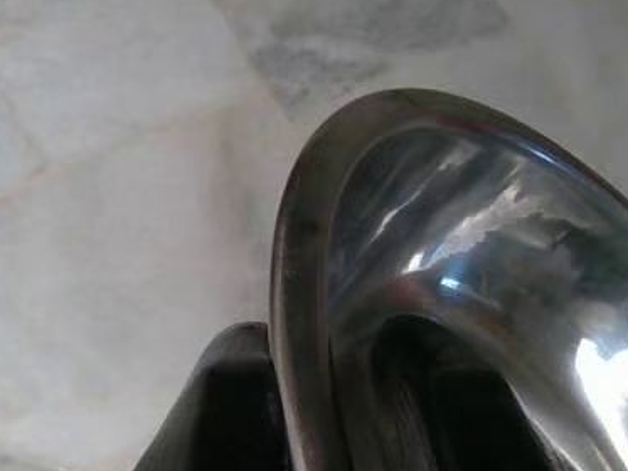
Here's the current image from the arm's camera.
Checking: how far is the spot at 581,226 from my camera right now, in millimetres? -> About 188 millimetres.
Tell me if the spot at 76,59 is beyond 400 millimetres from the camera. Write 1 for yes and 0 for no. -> 1
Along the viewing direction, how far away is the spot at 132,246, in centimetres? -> I'd say 70.2 centimetres.
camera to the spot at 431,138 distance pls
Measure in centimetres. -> Roughly 14.6 centimetres.
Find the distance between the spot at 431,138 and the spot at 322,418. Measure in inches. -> That's roughly 3.3 inches.
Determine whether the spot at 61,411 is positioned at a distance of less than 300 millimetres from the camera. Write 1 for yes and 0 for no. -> 0
